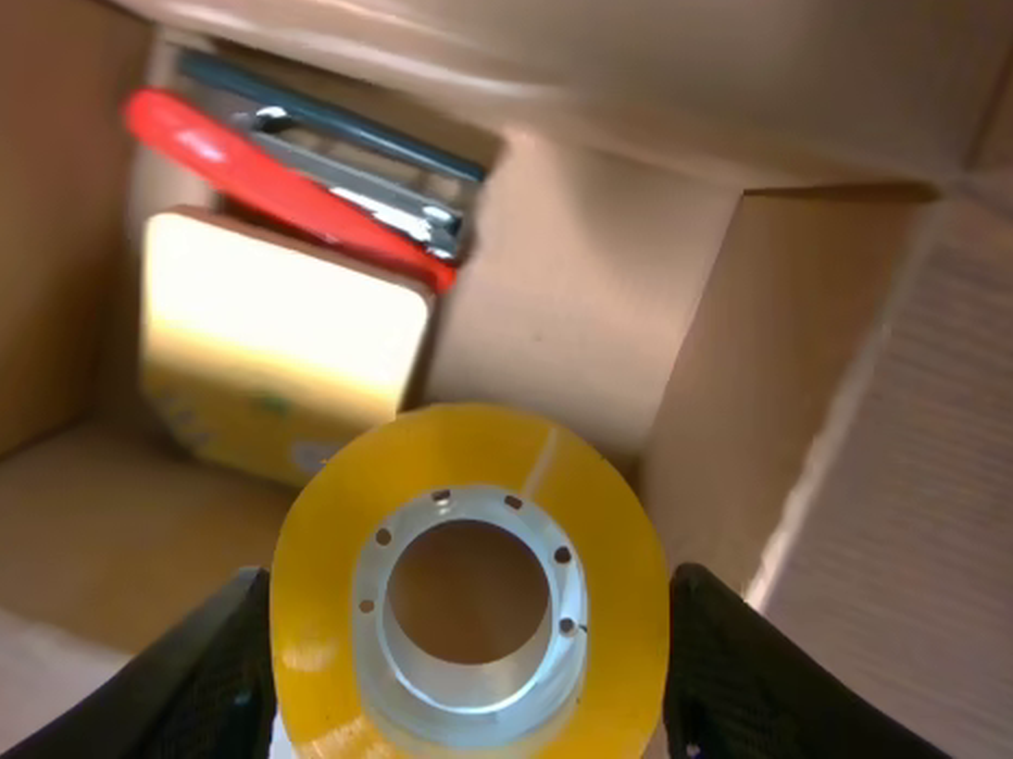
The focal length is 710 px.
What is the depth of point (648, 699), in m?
0.083
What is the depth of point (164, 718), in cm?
6.4
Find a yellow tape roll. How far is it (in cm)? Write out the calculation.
Location: (520, 473)
Edges: (272, 581), (664, 581)
Size in pixels = 664 - 272 = 392 px
Real size ≈ 4.7 cm
Depth = focal length × real size / size in pixels = 710 × 4.7 / 392 = 8.5 cm
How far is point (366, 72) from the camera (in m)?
0.184
